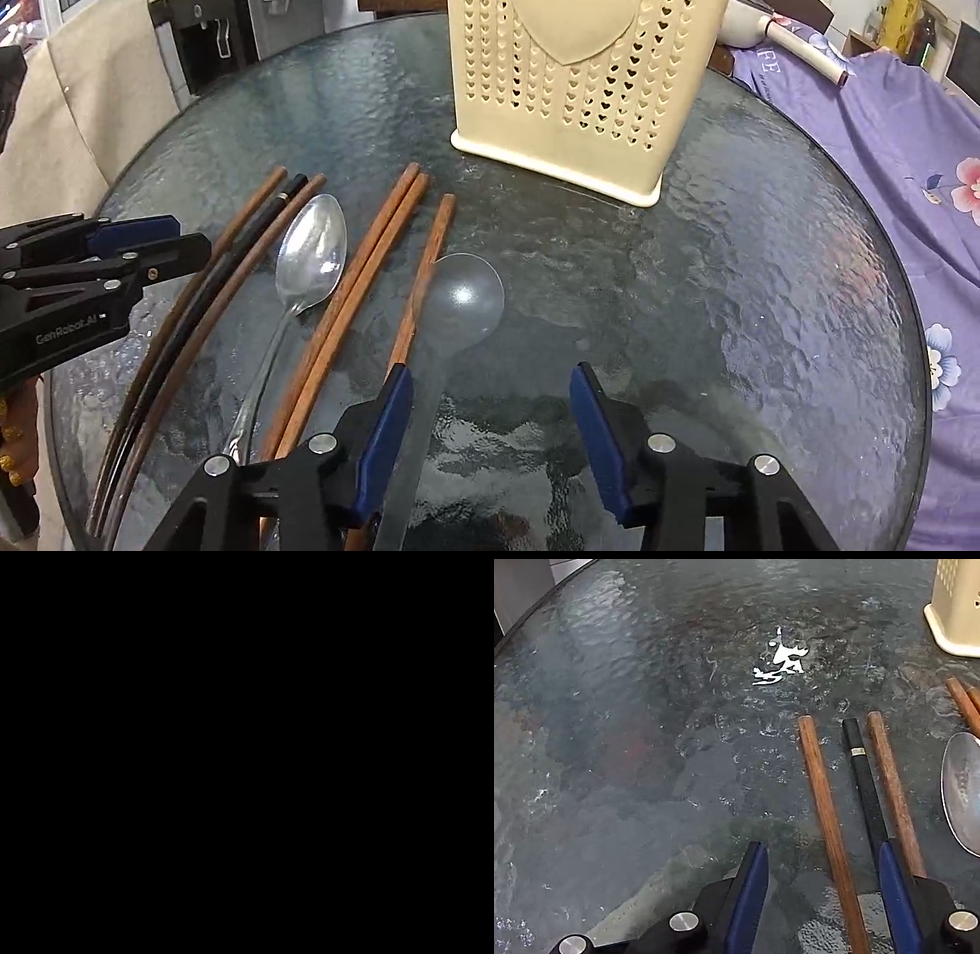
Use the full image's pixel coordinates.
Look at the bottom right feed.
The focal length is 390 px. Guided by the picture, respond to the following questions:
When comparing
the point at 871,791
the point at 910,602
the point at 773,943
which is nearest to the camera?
the point at 773,943

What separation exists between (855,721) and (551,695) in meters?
0.194

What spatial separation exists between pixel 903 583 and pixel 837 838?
0.243 meters

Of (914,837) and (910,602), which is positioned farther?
(910,602)

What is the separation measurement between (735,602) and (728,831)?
0.189m

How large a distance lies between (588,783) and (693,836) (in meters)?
0.066

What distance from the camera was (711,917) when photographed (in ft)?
0.273

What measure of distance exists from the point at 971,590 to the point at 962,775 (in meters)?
0.119

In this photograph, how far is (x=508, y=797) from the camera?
186 millimetres

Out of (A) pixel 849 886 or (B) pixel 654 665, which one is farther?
(B) pixel 654 665

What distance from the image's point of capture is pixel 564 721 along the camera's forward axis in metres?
0.216

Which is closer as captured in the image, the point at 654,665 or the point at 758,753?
the point at 758,753

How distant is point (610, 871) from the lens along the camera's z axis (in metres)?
0.153

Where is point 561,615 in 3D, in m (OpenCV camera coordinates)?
(-0.166, -0.123, 0.308)

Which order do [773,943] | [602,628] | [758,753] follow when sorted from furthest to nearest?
[602,628] → [758,753] → [773,943]

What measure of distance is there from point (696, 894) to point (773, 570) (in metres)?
0.275

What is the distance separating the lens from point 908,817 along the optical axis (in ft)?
0.471

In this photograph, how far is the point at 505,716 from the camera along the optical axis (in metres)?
0.231

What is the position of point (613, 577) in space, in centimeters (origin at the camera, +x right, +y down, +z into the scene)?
(-13.4, -17.5, 34.6)

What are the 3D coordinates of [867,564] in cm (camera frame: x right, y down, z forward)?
(11.1, -17.6, 30.4)

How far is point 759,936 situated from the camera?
0.422ft

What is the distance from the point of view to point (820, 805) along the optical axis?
0.506 ft

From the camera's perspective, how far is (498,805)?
18.4 cm
